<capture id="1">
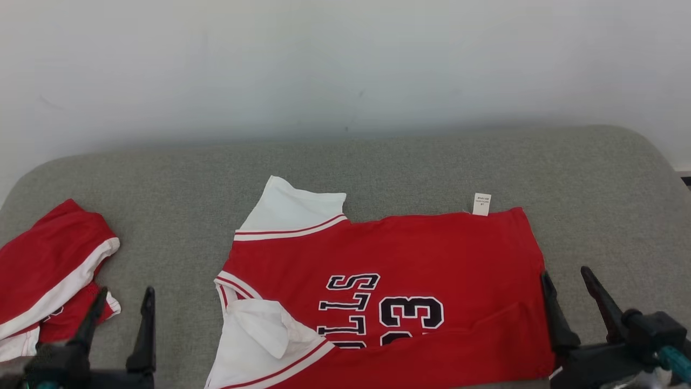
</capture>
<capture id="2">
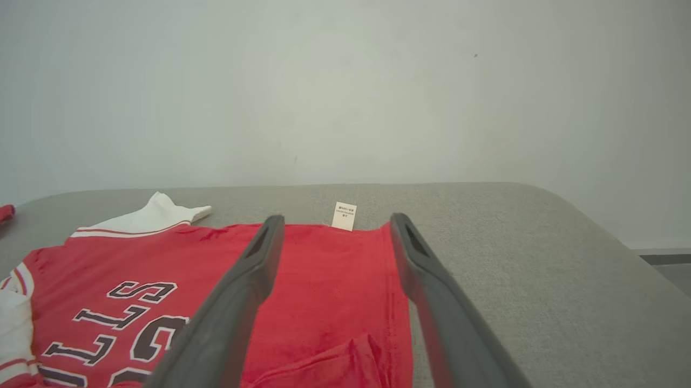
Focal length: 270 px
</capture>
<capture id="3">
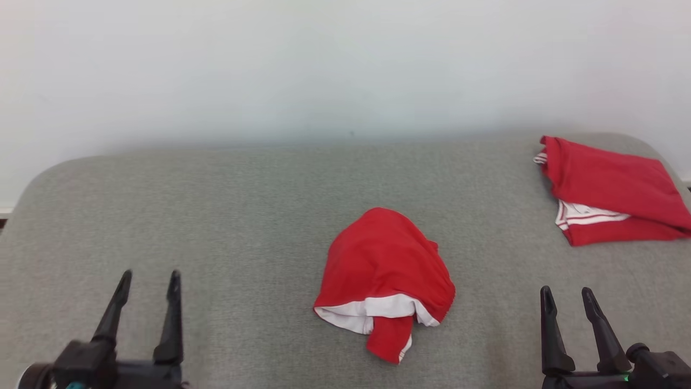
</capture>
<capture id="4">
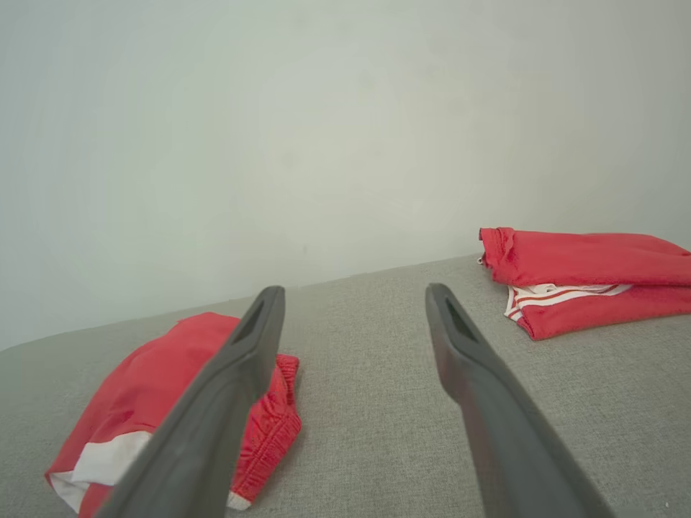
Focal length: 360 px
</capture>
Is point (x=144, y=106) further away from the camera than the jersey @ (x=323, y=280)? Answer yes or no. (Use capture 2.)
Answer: yes
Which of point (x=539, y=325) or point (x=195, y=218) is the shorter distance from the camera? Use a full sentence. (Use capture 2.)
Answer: Looking at point (x=539, y=325) and point (x=195, y=218), the camera sits closer to point (x=539, y=325).
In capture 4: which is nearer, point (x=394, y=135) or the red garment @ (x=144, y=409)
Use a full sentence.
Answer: Between the red garment @ (x=144, y=409) and point (x=394, y=135), the nearer to the camera turns out to be the red garment @ (x=144, y=409).
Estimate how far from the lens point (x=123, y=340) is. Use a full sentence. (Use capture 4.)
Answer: The estimated depth of point (x=123, y=340) from the camera is 462 millimetres.
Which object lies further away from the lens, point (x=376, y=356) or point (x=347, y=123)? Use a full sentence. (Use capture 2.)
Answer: Out of point (x=376, y=356) and point (x=347, y=123), the one further from the camera is point (x=347, y=123).
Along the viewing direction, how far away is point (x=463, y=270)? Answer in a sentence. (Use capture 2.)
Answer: The distance between the camera and point (x=463, y=270) comes out to 267 millimetres.
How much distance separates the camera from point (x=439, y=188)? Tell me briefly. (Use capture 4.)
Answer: From the lens, point (x=439, y=188) is about 596 millimetres away.
